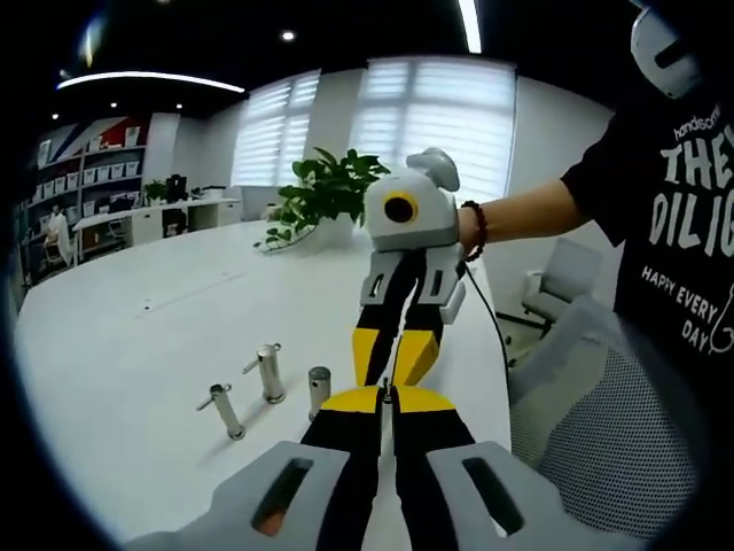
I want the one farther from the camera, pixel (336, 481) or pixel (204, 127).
Pixel (204, 127) is further.
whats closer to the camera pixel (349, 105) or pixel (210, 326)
Should be pixel (210, 326).
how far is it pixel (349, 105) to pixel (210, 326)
That's roughly 3.18 m.
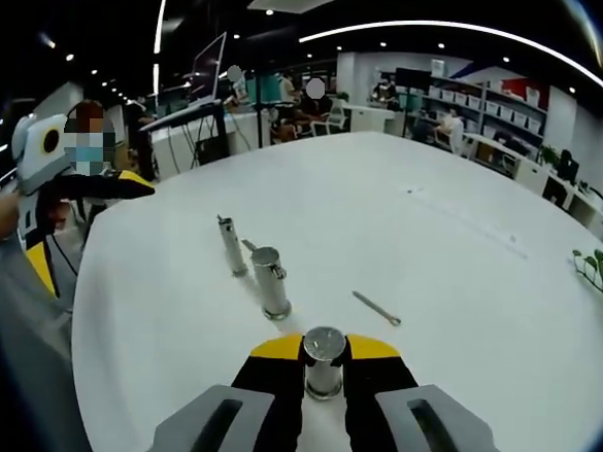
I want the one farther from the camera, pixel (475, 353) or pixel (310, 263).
Pixel (310, 263) is further.
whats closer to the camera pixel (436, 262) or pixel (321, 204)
Should be pixel (436, 262).
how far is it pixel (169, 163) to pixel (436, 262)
That's roughly 2.04 m.
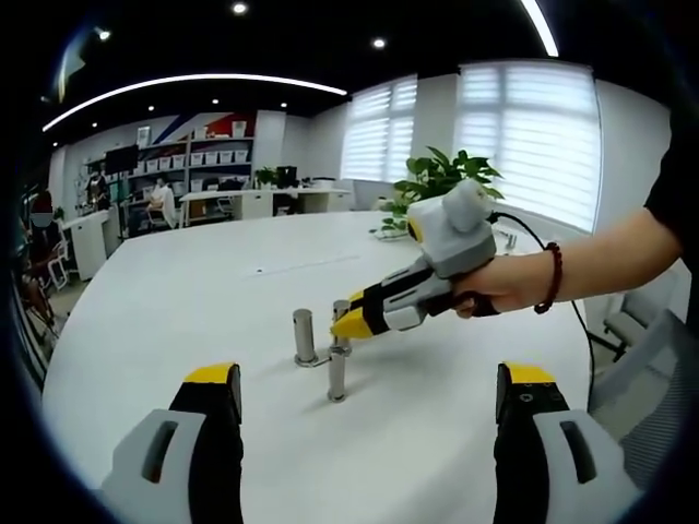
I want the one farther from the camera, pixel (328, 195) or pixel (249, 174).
Pixel (249, 174) is further.
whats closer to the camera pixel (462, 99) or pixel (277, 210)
Should be pixel (462, 99).
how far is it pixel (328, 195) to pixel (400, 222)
That's roughly 2.83 m.
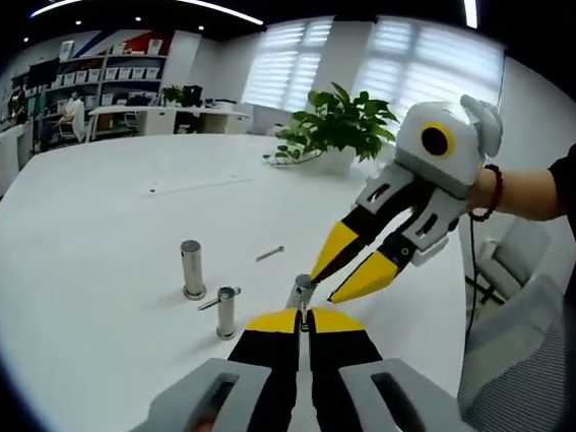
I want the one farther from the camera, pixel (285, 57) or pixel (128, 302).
Pixel (285, 57) is further.
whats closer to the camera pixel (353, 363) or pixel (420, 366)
Should be pixel (353, 363).
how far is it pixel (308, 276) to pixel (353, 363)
That's roughly 0.13 m.
